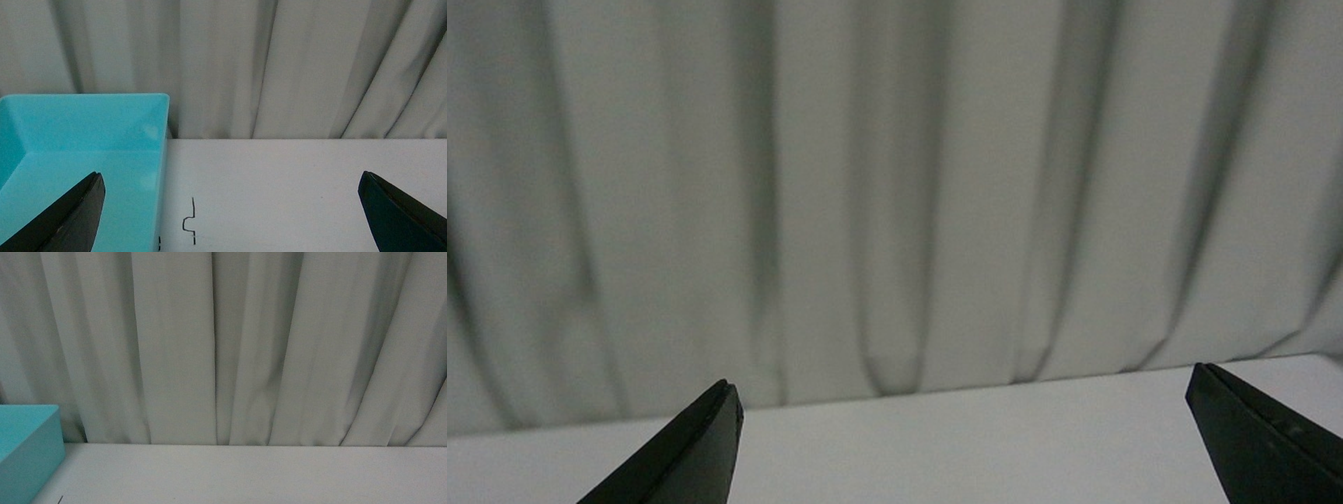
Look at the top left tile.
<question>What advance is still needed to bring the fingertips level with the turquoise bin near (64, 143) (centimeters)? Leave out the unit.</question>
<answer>32.1</answer>
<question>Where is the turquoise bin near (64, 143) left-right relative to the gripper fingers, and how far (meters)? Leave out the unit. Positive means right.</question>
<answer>-0.216</answer>
